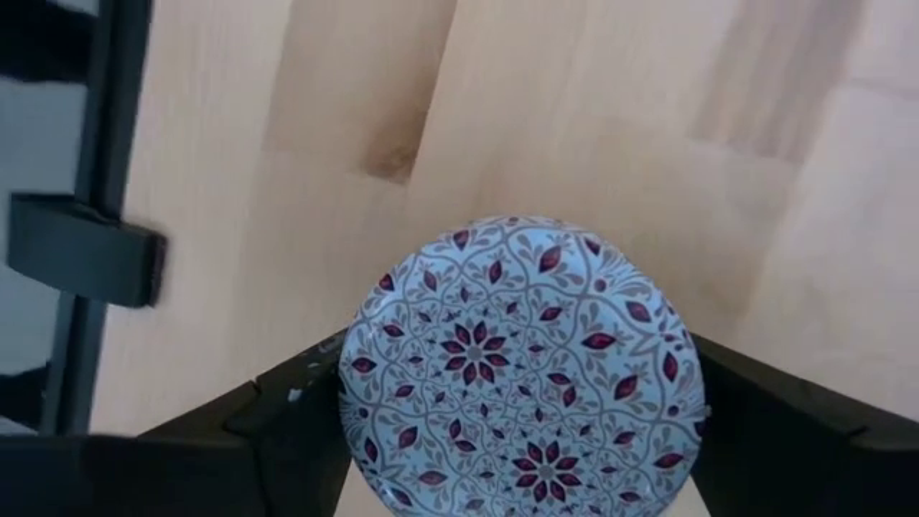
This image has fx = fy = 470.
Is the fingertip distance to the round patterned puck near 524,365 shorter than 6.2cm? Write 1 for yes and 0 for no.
1

